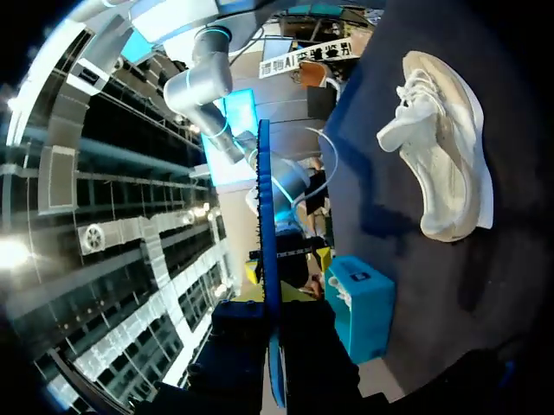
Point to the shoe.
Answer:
[441,147]

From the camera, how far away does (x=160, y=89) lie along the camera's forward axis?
159.46 inches

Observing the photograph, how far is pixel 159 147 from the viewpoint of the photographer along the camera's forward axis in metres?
4.87

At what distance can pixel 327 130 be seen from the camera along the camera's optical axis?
0.83 metres

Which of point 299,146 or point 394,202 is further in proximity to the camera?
point 299,146

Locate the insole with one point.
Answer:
(264,216)

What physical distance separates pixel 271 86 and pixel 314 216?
5.697ft

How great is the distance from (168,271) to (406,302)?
18.405 ft

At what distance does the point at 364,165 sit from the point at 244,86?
7.200 ft

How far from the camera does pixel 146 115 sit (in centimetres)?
411.0

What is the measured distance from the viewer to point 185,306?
15.719ft

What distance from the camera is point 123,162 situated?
11.008 feet

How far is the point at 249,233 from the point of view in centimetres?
254.5

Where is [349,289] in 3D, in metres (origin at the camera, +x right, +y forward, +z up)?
(0.201, 0.438, -0.211)

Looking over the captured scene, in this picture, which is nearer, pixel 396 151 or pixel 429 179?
pixel 429 179

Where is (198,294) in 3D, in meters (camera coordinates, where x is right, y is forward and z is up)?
(-2.677, 5.534, -2.885)

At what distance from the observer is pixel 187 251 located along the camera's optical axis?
5622mm

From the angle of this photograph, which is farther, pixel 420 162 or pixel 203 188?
pixel 203 188

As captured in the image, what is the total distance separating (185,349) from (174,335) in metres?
0.70
